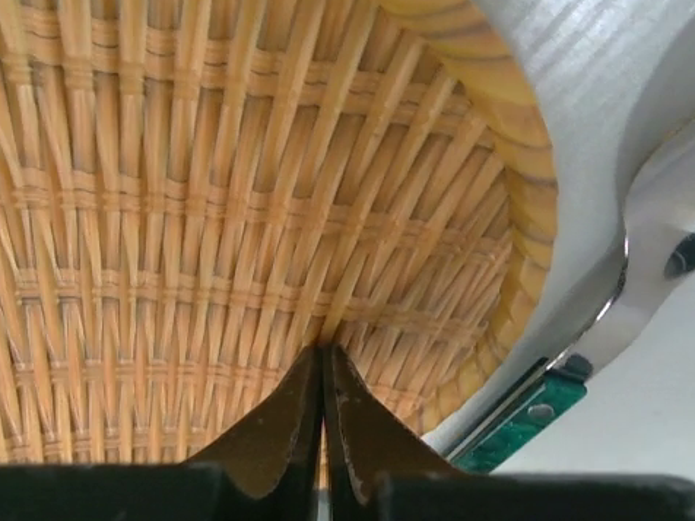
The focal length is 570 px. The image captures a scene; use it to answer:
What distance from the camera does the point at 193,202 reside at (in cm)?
11.4

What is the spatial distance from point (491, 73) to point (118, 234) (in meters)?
0.079

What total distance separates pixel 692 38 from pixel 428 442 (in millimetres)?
125

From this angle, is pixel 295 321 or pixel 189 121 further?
pixel 295 321

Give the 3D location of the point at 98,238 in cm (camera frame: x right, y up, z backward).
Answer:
(-5.2, 0.5, -11.8)

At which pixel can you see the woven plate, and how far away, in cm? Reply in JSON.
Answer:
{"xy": [135, 183], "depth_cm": 11.1}

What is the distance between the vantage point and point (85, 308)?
12.8 centimetres

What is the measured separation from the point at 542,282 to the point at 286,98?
0.065 metres

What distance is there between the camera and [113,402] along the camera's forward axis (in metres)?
0.144

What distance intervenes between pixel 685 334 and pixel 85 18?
0.141 meters

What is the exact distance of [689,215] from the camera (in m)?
0.112

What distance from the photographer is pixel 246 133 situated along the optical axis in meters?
0.107

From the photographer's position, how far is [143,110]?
0.103 m

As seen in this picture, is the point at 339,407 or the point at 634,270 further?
the point at 634,270

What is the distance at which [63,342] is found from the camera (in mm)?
132

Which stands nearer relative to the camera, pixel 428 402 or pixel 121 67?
pixel 121 67

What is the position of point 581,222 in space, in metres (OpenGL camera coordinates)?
(0.048, 0.008, -0.118)

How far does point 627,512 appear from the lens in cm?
3.2

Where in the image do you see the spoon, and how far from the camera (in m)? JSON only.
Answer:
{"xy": [688, 205], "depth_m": 0.111}
